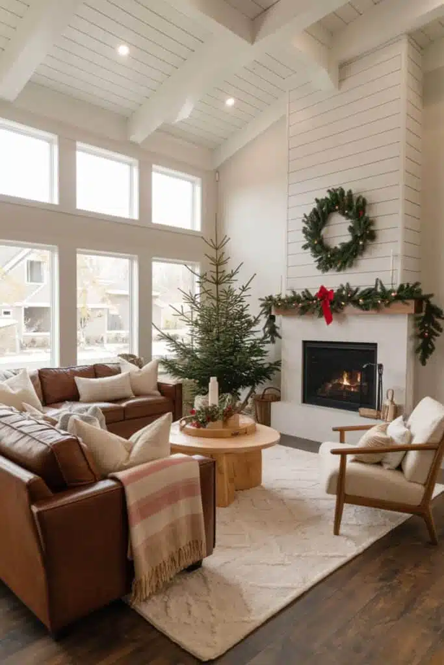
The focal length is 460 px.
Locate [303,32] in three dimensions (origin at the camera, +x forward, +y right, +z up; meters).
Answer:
(4.85, 0.86, 3.19)

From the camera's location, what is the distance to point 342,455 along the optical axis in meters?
2.99

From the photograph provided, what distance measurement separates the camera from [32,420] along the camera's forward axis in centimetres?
251

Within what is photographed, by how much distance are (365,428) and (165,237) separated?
14.3ft

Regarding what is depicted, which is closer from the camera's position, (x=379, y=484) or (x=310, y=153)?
(x=379, y=484)

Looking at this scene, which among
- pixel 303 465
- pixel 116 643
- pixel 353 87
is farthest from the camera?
pixel 353 87

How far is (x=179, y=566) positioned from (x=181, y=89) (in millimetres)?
5202

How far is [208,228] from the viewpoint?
754 cm

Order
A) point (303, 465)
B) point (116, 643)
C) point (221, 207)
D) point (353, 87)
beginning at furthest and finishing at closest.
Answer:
point (221, 207) → point (353, 87) → point (303, 465) → point (116, 643)

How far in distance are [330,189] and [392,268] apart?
1292mm

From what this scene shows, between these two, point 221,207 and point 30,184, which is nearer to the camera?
point 30,184

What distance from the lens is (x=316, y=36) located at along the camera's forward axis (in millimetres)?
5031

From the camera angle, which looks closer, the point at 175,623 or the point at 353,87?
the point at 175,623

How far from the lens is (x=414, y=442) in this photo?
3064 millimetres

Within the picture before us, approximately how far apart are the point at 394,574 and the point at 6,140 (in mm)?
5863

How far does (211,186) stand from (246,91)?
1.70 meters

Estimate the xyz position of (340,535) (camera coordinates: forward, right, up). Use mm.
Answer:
(3045, 791, -1358)

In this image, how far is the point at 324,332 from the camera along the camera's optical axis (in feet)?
18.2

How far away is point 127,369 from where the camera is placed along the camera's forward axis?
19.3 ft

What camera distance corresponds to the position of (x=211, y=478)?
2.61 meters

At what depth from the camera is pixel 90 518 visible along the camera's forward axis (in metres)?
2.03

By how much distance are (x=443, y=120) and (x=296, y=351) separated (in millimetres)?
3117

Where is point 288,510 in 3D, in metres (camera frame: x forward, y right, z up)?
(3.42, 0.50, -1.34)
